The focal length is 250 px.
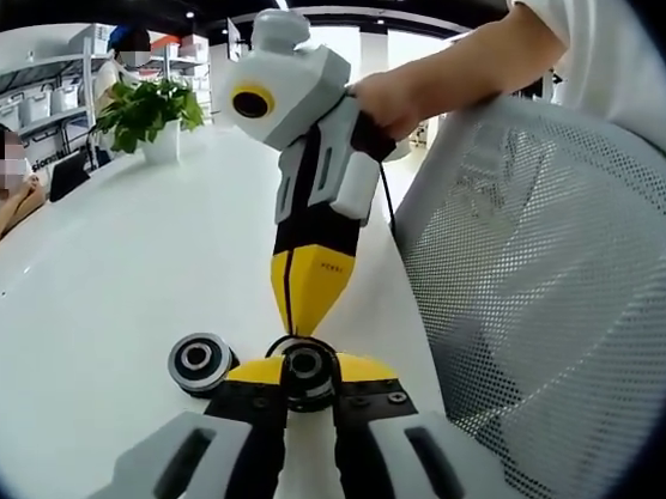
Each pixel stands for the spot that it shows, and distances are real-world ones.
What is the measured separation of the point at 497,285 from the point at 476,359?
0.057m

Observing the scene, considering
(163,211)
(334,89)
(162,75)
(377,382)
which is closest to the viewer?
(377,382)

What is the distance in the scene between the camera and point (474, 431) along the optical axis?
113 mm

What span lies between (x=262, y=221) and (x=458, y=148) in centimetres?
24.3

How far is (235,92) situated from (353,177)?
89 millimetres

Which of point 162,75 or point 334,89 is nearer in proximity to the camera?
point 334,89

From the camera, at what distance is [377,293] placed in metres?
0.204

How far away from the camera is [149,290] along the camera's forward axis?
0.192 metres

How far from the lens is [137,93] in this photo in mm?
479

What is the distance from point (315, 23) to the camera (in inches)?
154.37

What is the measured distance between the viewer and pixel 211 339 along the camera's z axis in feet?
0.454

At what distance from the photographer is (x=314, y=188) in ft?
0.438

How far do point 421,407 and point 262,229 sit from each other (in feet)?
0.797

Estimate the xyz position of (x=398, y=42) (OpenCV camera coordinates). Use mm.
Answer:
(1581, -4704, 4221)

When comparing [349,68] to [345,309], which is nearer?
[349,68]

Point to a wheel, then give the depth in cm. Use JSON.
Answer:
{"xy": [307, 360], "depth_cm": 13.1}

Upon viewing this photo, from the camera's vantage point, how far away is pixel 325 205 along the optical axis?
0.124 meters

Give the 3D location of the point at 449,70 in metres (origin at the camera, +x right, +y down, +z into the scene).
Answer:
(0.111, -0.163, 0.172)
